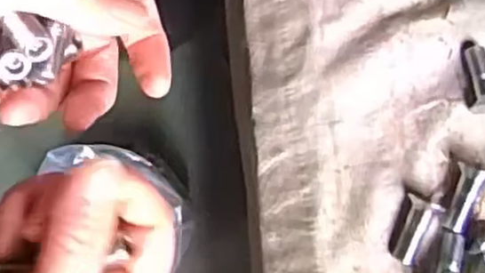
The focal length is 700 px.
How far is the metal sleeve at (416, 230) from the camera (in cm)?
36.1
